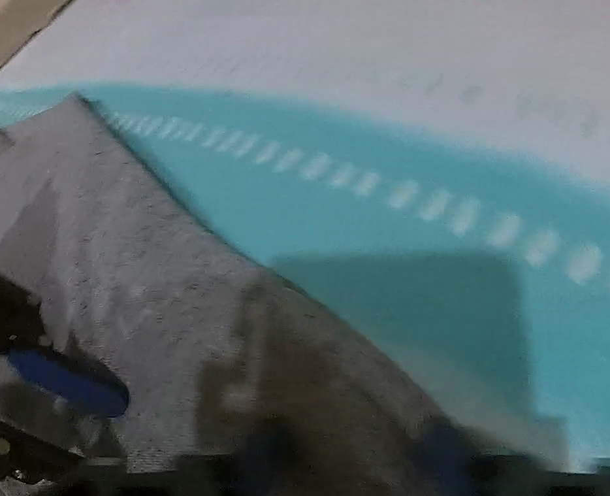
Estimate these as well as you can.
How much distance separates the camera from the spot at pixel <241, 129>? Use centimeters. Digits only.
27.4
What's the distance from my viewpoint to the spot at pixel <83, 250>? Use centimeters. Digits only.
26.3
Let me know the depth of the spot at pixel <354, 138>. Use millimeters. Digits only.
234
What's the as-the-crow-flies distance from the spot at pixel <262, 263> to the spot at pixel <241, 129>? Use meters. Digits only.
0.101
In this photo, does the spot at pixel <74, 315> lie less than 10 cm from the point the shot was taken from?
no
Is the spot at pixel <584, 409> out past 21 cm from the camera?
no
